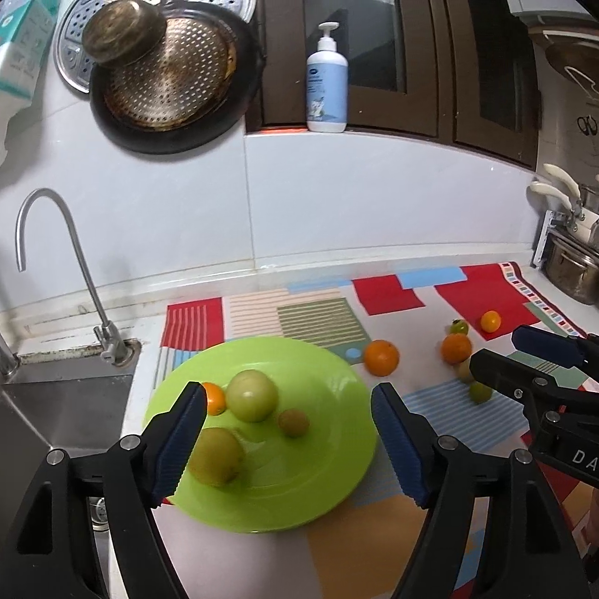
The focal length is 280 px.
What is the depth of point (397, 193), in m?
0.406
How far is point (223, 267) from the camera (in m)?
0.421
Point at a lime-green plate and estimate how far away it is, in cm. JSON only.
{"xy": [319, 479], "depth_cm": 19.7}
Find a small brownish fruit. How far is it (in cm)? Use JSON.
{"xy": [293, 422], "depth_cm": 23.4}
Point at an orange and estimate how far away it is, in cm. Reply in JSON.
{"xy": [380, 357], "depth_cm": 28.7}
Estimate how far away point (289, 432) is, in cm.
23.4
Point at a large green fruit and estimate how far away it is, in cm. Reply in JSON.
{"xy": [253, 395], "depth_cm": 23.9}
